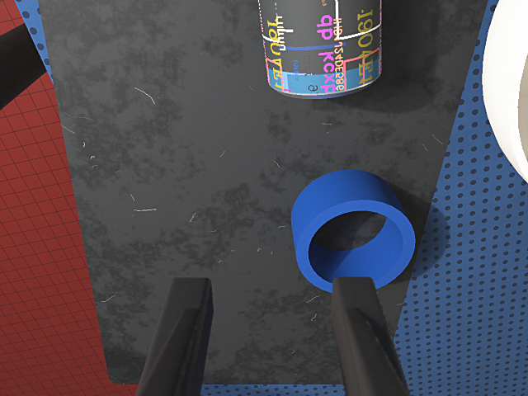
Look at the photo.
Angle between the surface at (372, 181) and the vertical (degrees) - 0°
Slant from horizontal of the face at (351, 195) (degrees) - 90°
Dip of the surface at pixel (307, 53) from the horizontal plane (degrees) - 22°
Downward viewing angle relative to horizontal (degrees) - 58°
